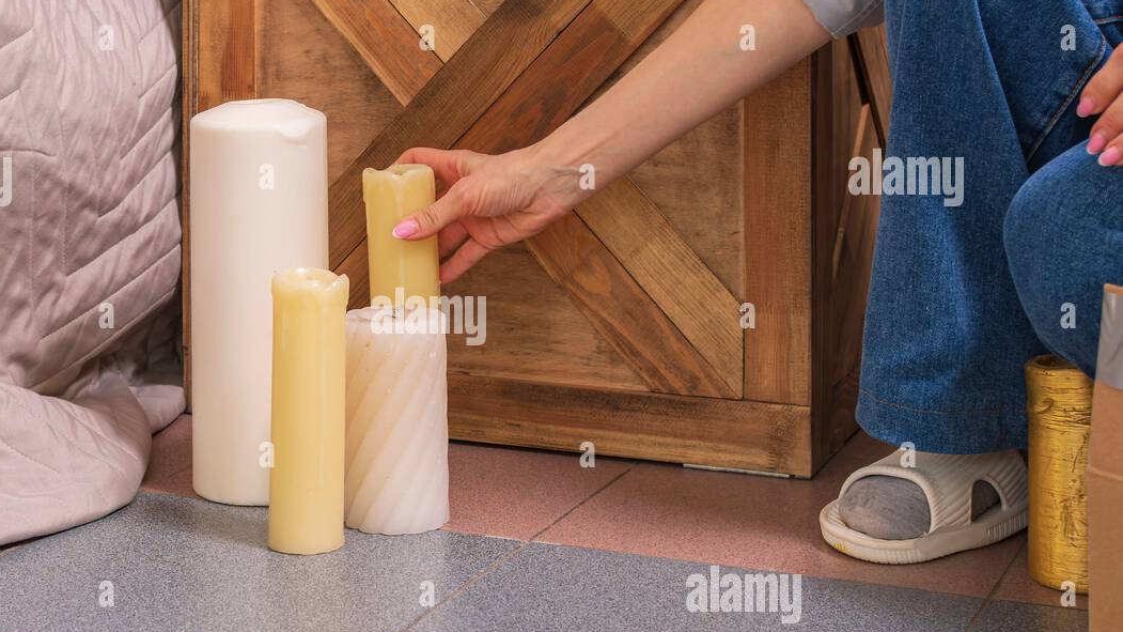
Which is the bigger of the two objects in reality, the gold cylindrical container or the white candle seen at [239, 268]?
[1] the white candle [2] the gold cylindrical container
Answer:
1
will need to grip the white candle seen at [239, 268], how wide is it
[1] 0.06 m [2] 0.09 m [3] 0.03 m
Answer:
2
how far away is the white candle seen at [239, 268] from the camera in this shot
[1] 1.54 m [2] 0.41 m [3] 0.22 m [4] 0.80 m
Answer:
1
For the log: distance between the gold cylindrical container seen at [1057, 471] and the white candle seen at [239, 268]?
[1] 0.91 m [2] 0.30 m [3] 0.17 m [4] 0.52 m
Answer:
4
